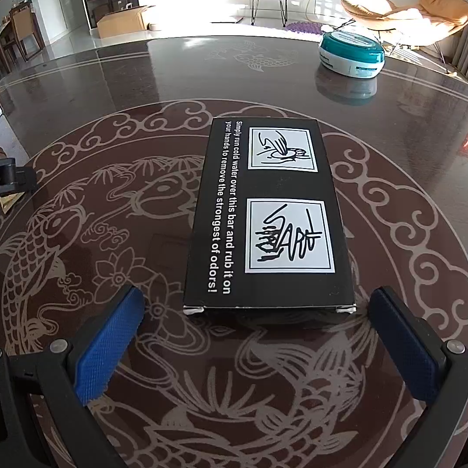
Input: Is the teal-lidded tub at (350, 54)'s pixel x-coordinate greater than half the image width?
Output: yes
Input: Should a planner that only sees the left half of the picture be able to grasp the teal-lidded tub at (350, 54)?
Output: no
